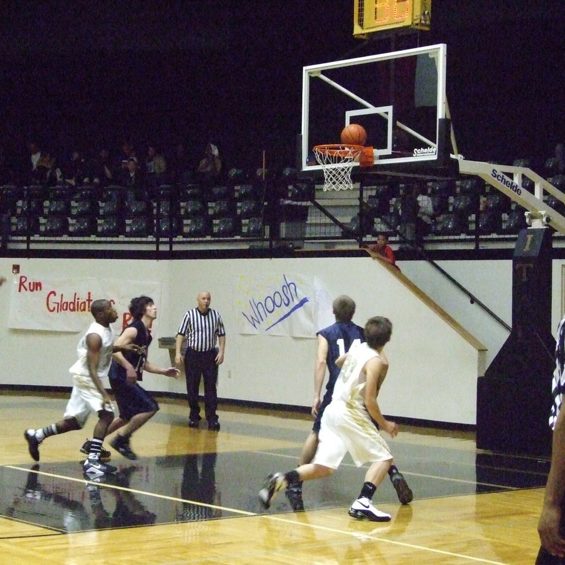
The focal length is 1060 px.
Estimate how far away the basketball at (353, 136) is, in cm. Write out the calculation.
Edges: (340, 136), (367, 135)
True size ≈ 31.4 cm
Size in pixels = √((367 - 340)² + (136 - 135)²) = 27 px
Depth = focal length × true size / size in pixels = 1060 × 31.4 / 27 = 1232.7 cm
